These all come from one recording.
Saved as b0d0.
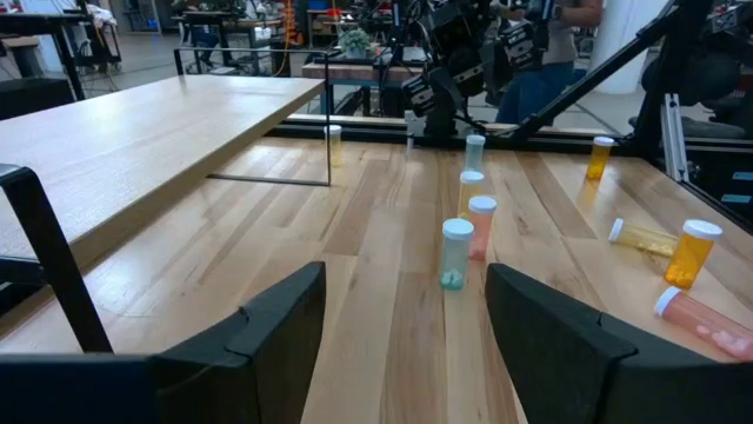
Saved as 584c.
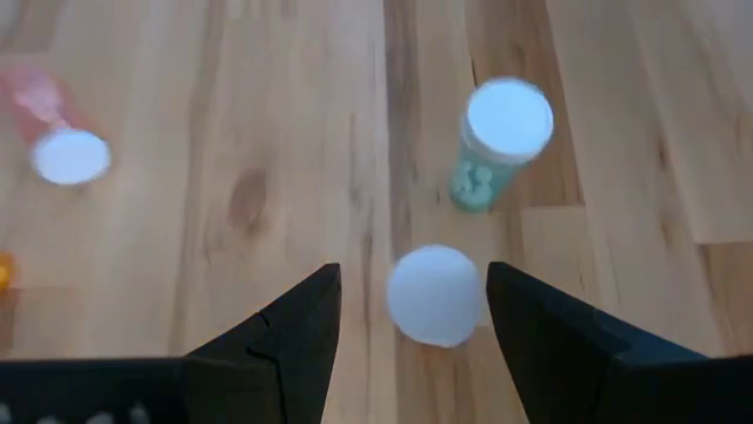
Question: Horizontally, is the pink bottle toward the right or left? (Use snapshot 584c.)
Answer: left

